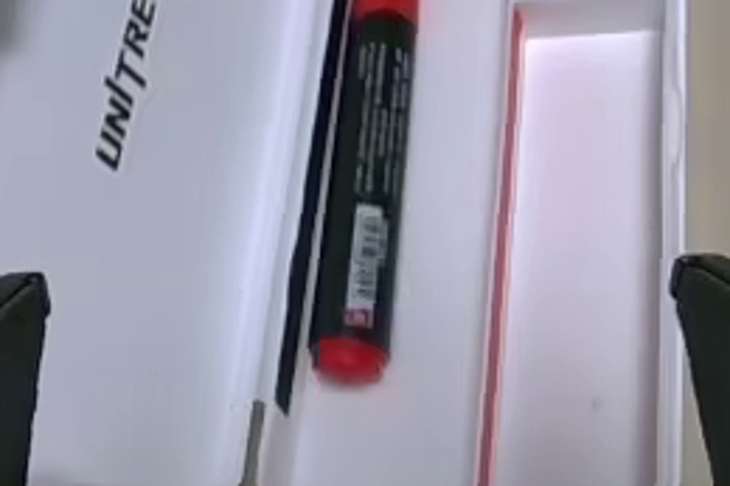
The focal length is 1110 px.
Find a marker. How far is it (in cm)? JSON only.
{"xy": [352, 301], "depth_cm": 24.9}
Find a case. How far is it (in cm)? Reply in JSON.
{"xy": [122, 144], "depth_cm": 24.4}
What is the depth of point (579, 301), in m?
0.25
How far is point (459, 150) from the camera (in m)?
0.27
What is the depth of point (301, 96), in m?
0.28
